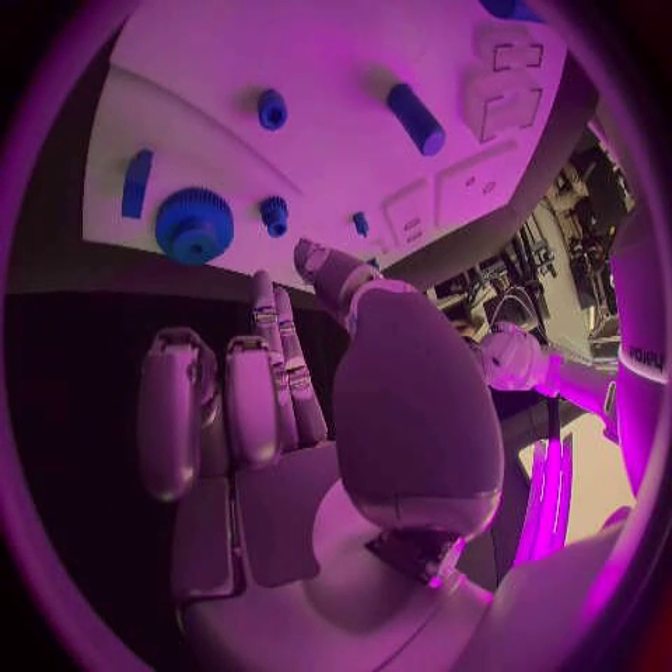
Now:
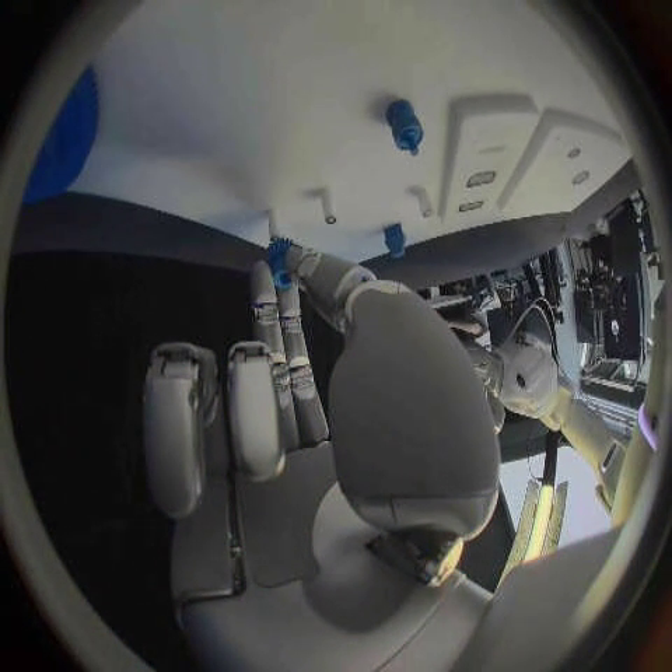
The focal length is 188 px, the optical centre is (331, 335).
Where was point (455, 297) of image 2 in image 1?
[453, 297]
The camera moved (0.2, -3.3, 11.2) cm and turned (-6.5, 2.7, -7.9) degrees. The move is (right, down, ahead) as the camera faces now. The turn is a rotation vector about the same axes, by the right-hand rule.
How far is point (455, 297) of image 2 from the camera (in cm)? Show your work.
Same point in image 1: (453, 297)
Lens distortion: too large to triangulate
Estimated depth ≈ 140.6 cm
